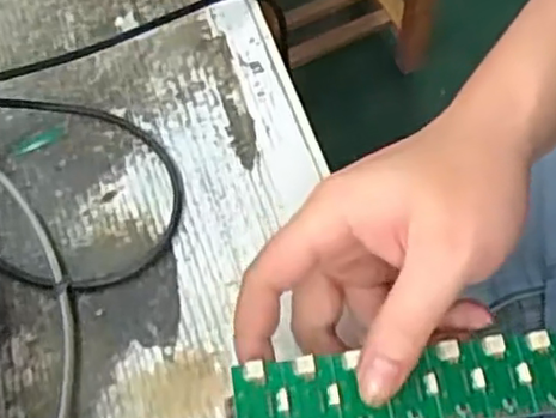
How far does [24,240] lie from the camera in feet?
1.26

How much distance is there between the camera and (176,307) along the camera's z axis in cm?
36.9

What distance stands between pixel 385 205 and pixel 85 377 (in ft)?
0.53

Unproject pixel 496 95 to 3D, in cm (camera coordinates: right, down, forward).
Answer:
(9.5, -5.0, 33.0)

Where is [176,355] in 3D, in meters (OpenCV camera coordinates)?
(-0.047, 0.066, 0.359)

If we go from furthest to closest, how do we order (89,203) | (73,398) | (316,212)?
(89,203)
(73,398)
(316,212)

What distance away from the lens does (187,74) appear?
42.0 cm

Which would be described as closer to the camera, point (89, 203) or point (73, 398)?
point (73, 398)

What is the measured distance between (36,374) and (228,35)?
0.20 metres

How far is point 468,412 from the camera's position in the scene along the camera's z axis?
0.31 meters

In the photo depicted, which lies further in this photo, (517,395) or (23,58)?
(23,58)

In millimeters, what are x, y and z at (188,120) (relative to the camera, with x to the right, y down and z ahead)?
(-49, -48, 407)

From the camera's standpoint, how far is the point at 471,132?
308mm

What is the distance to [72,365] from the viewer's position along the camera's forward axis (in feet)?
1.17

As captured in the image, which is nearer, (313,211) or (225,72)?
(313,211)

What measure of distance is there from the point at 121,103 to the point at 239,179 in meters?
0.08

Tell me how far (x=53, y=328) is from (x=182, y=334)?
0.06 m

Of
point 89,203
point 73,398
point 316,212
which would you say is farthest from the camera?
point 89,203

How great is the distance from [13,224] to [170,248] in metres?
0.08

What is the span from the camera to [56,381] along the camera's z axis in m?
0.36

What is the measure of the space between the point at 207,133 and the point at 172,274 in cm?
7.8

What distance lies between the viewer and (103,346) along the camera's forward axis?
361mm

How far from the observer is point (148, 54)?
0.42 metres
